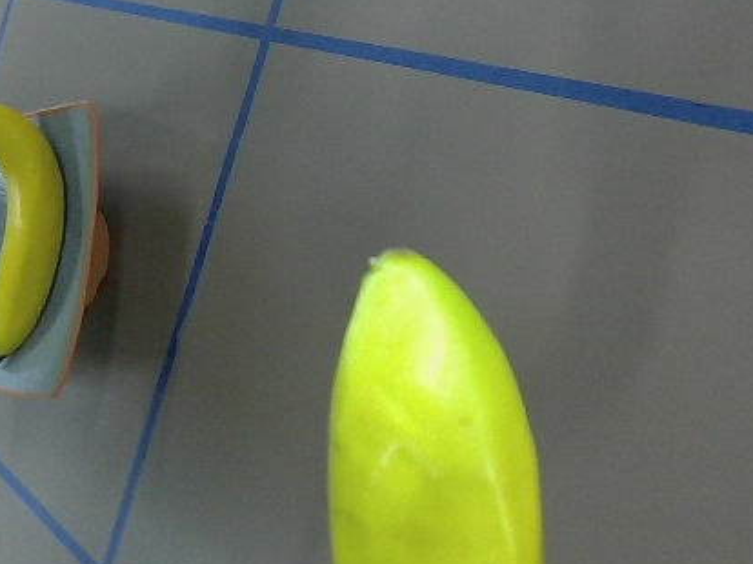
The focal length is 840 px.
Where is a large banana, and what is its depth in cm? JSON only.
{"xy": [437, 550], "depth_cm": 13.0}
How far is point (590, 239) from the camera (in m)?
0.398
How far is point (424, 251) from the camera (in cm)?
45.9
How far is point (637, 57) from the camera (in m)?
0.399
